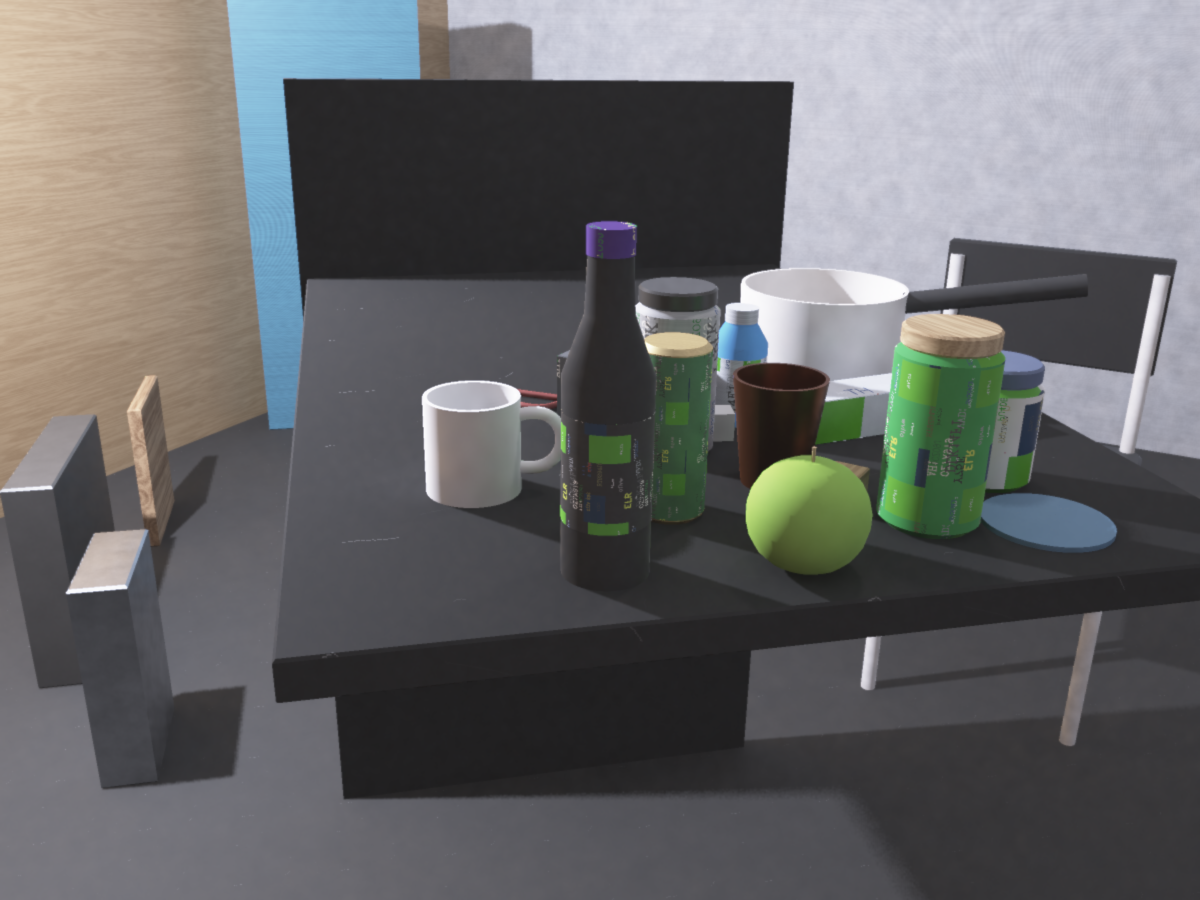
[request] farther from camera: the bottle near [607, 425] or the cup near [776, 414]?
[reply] The cup.
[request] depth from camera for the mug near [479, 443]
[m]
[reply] Roughly 0.814 metres.
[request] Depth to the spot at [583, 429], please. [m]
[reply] Roughly 0.676 metres.
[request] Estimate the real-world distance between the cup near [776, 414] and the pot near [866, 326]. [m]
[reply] Roughly 0.286 metres.
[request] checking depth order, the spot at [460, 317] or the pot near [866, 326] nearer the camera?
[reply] The pot near [866, 326].
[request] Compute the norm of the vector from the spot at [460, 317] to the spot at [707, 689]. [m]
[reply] Roughly 0.925 metres.
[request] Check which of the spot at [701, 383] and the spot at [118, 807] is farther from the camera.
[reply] The spot at [118, 807].
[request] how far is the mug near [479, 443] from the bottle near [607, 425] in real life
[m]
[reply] Roughly 0.171 metres.
